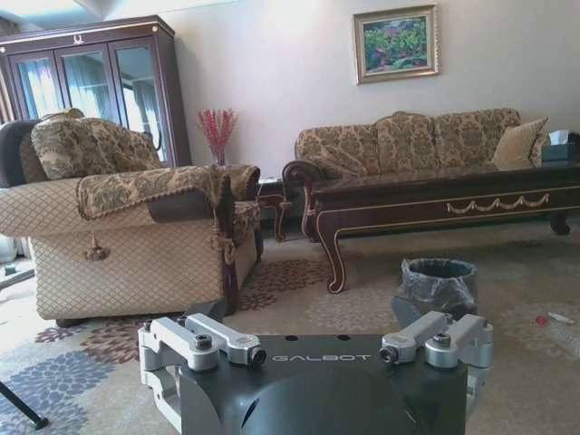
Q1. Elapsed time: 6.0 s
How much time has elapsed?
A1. The elapsed time is 6.0 s.

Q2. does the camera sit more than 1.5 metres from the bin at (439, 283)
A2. No

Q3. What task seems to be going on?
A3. Possibly picking up litter from the floor

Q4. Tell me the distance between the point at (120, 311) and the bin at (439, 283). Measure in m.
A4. 1.31

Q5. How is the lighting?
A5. Daylight, brighter on the left

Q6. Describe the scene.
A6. A living room is furnished with an ornate patterned armchair, a matching sofa and a long dark wooden table on a floral carpet. A glass-fronted cabinet stands at the left and a framed painting hangs on the wall. A robot gripper is visible at the bottom of the view.

